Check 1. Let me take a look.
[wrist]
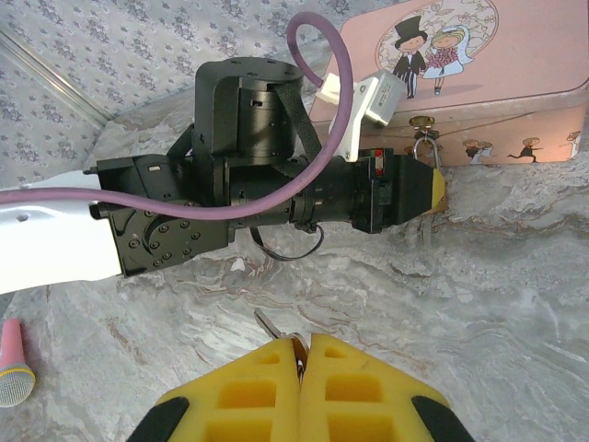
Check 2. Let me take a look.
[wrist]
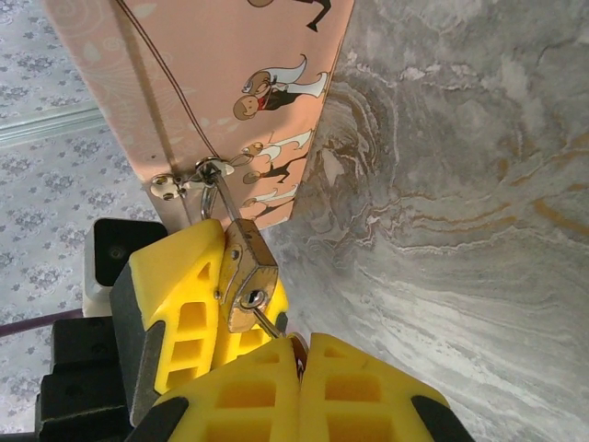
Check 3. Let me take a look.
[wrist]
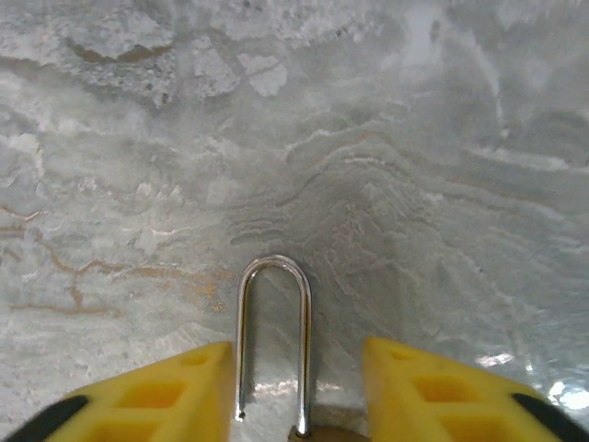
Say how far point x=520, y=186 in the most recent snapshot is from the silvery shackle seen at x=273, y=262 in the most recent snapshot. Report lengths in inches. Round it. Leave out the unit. 3
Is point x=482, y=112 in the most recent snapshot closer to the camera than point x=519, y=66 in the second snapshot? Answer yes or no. no
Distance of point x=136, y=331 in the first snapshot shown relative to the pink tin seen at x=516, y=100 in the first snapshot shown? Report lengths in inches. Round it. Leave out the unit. 19
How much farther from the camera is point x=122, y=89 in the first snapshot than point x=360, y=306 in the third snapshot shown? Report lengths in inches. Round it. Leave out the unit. 27
